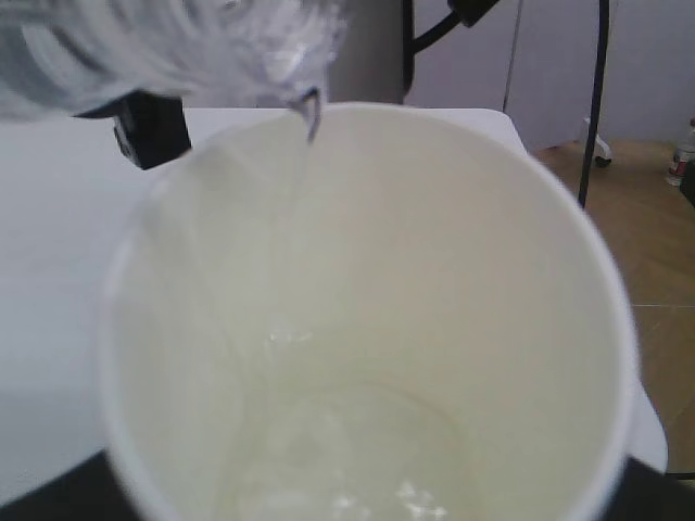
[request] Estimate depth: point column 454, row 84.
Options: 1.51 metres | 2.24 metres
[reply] 1.51 metres
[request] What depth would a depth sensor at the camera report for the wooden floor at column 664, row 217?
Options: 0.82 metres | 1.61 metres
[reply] 1.61 metres
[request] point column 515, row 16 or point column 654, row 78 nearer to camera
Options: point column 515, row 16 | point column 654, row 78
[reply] point column 515, row 16
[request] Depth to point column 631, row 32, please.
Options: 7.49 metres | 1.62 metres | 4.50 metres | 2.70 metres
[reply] 1.62 metres
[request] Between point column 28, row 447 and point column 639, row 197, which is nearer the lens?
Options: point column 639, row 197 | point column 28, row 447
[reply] point column 28, row 447
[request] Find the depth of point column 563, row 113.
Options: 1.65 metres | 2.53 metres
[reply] 1.65 metres
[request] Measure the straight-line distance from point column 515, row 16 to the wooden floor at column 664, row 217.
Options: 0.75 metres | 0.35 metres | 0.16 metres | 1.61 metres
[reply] 0.75 metres
